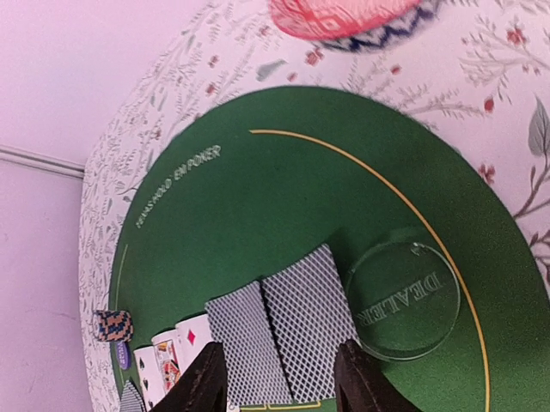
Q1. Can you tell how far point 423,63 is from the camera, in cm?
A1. 14.4 centimetres.

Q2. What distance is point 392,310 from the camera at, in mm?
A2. 129 millimetres.

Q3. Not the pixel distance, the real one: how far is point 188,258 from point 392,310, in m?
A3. 0.180 metres.

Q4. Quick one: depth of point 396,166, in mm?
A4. 147 millimetres.

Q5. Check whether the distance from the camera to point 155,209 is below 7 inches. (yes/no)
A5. No.

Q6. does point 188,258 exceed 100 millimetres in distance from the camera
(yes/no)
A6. Yes.

